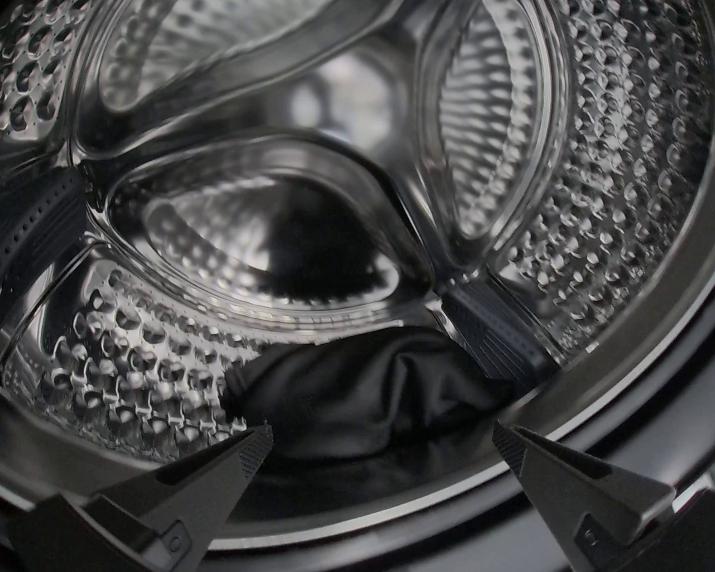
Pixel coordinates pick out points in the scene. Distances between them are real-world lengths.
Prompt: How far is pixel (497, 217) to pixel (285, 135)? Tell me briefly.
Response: Just about 25.7 centimetres.

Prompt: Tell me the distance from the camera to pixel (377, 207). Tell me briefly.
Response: Around 21.5 centimetres.

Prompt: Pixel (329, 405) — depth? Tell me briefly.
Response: Depth: 13.7 centimetres.

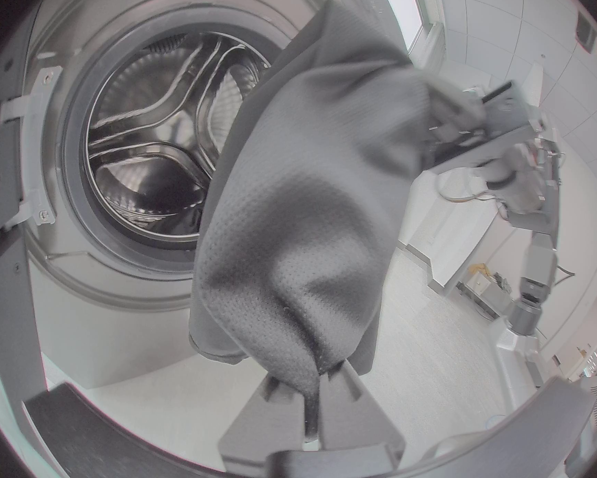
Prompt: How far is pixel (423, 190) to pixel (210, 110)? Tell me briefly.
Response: Just about 242.7 centimetres.

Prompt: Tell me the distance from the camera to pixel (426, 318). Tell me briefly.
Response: Around 96.5 centimetres.

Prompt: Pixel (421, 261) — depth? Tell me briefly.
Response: Depth: 213.1 centimetres.

